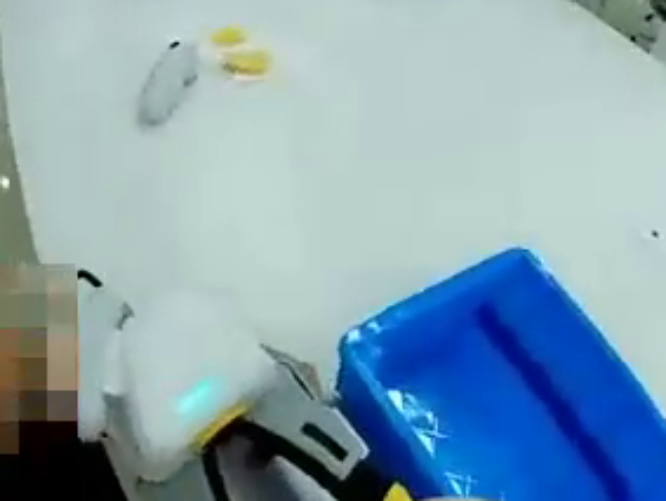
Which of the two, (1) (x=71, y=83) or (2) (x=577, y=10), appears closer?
(1) (x=71, y=83)

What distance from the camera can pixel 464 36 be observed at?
2.402ft

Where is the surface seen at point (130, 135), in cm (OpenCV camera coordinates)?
(-21.5, -13.0, 49.4)

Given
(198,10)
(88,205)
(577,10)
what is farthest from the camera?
(577,10)

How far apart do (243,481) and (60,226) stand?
286 mm

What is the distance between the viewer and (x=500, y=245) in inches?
17.62

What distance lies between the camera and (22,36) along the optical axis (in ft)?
2.150

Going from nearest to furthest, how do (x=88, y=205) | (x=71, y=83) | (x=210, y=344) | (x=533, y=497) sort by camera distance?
(x=210, y=344) → (x=533, y=497) → (x=88, y=205) → (x=71, y=83)

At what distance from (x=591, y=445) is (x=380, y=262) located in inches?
9.06

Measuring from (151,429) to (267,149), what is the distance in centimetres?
37.0

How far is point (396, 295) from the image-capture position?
0.400 meters

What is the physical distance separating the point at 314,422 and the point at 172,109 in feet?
1.364

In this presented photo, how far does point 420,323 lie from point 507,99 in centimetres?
42.8

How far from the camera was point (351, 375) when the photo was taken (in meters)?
0.285

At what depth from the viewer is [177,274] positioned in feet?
1.275

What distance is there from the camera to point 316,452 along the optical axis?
9.15 inches

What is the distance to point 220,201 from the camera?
17.45 inches

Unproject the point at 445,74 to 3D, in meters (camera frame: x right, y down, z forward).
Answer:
(0.151, -0.245, 0.637)

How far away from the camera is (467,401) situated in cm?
34.2

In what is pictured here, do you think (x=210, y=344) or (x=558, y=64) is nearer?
(x=210, y=344)

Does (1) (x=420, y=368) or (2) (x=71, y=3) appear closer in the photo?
(1) (x=420, y=368)

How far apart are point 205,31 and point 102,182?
32.6cm

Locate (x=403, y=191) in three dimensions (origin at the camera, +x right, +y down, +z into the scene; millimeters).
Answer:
(68, -58, 476)
